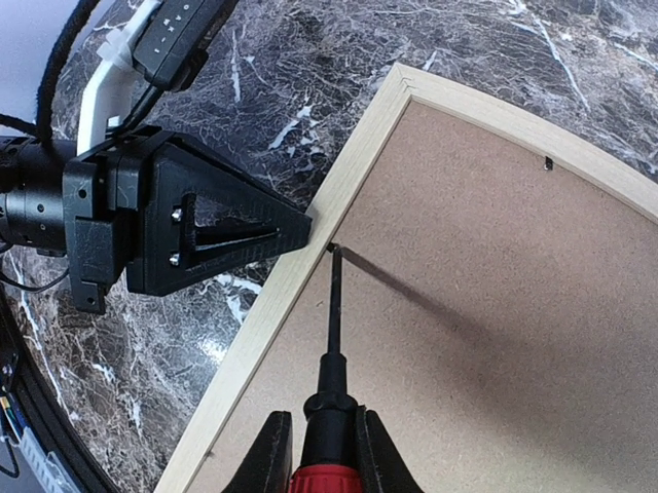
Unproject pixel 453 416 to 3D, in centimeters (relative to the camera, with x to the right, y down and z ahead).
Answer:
(6.5, 8.2, 15.0)

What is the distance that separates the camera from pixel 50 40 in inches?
13.81

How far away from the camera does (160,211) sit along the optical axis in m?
0.131

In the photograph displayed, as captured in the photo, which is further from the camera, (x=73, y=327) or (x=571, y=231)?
(x=73, y=327)

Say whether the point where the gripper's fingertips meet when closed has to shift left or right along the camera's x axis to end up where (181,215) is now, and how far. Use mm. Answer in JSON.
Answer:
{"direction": "left", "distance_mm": 58}

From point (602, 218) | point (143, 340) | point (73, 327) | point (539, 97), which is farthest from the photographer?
point (73, 327)

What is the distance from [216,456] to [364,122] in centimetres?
22.1

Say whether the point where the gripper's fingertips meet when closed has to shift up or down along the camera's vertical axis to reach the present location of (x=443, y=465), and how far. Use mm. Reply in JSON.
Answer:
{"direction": "down", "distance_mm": 57}

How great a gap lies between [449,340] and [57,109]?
1.641ft

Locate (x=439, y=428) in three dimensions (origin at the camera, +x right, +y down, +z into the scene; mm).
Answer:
(59, 89, 150)

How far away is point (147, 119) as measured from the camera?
0.889 ft

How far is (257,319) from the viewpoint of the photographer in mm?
193

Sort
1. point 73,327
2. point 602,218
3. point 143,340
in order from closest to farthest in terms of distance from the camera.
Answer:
point 602,218 → point 143,340 → point 73,327

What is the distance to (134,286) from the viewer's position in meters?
0.144

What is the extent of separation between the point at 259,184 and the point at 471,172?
0.110 metres

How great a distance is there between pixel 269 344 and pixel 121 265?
3.69 inches

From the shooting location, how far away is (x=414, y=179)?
18.1 centimetres

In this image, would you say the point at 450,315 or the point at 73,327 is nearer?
the point at 450,315

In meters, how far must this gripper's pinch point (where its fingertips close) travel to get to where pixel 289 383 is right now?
0.092

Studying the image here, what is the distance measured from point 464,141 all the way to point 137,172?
0.529 feet

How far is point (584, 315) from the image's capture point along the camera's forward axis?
0.138 meters

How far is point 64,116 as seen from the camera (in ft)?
1.095

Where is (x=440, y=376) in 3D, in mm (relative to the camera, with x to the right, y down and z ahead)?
(59, 63, 157)

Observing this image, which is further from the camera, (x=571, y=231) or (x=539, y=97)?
(x=539, y=97)

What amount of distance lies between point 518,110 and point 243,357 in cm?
21.1

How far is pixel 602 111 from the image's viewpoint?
0.521 feet

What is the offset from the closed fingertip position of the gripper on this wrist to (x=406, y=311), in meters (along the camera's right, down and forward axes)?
(0.043, -0.020, 0.075)
